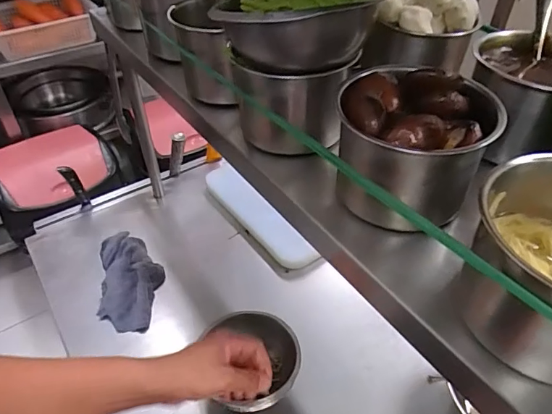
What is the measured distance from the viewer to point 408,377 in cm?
68.5

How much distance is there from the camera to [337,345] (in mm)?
740

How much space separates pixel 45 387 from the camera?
0.422 m

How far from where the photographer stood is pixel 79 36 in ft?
4.824

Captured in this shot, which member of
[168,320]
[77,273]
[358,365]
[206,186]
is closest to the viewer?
[358,365]

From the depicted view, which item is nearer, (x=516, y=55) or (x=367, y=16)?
(x=367, y=16)

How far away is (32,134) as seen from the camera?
1.567 m

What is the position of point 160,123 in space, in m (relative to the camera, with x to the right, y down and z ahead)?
(-0.419, -0.303, 1.590)

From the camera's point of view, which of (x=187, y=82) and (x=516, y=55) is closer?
(x=516, y=55)

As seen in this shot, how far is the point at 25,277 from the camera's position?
1901 mm

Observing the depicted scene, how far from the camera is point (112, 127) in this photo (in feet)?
5.580

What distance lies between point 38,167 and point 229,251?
98.7 centimetres

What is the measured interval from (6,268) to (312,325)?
1.640 meters

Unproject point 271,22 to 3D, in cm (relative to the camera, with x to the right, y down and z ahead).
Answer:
(-0.3, -13.6, 32.4)

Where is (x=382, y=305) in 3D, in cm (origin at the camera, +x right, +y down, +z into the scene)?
(8.3, 7.6, 34.0)

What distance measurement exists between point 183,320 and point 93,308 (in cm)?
16.3

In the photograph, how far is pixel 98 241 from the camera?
0.937 metres

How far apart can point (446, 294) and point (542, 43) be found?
269mm

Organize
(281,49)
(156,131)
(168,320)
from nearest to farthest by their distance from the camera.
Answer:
(281,49) < (168,320) < (156,131)

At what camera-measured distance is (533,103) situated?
1.228 ft

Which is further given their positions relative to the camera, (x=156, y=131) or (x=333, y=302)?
(x=156, y=131)

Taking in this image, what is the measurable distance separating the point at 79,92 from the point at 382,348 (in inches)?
69.32

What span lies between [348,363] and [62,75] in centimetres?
173.4
